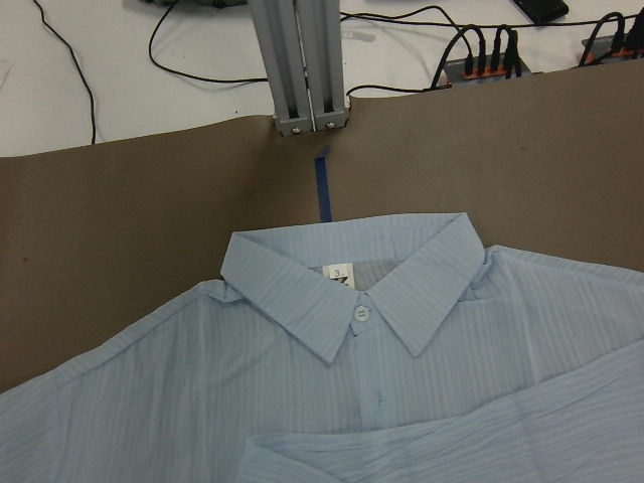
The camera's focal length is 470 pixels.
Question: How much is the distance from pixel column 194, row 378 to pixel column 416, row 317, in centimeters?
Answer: 18.1 cm.

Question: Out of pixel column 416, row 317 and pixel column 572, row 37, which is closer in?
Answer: Pixel column 416, row 317.

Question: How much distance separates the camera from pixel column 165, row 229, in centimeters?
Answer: 42.2 cm.

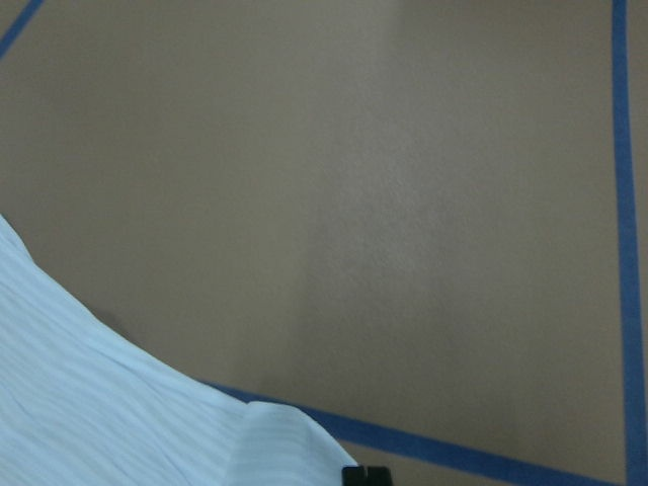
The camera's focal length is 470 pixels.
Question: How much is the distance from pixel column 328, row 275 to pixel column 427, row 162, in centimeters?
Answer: 9.0 cm.

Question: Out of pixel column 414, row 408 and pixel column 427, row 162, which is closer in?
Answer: Pixel column 414, row 408.

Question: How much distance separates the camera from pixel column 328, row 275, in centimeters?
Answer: 24.0 cm.

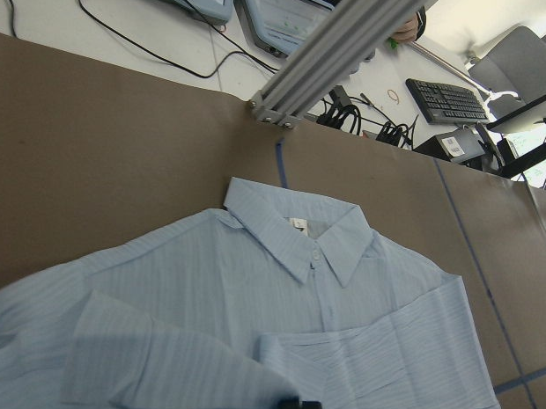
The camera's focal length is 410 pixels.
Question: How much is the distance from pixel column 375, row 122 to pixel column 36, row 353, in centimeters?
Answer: 83.0 cm.

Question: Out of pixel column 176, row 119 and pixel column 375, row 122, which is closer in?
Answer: Pixel column 176, row 119.

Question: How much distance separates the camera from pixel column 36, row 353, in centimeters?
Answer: 25.9 cm.

